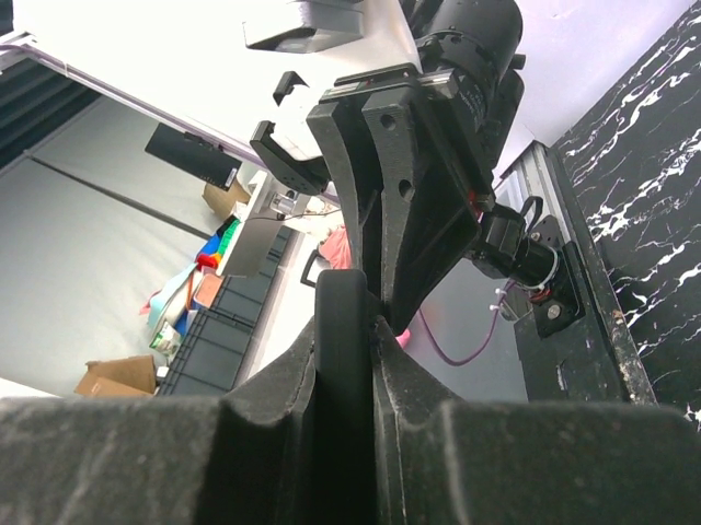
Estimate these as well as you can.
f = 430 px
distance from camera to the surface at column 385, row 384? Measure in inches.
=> about 3.4 inches
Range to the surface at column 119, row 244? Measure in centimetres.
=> about 284.9 centimetres
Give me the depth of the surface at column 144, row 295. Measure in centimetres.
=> about 269.2 centimetres
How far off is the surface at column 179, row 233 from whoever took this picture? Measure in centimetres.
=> about 306.8 centimetres
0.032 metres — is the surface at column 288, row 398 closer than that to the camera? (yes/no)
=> no
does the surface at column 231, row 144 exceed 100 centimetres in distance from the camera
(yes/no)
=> no
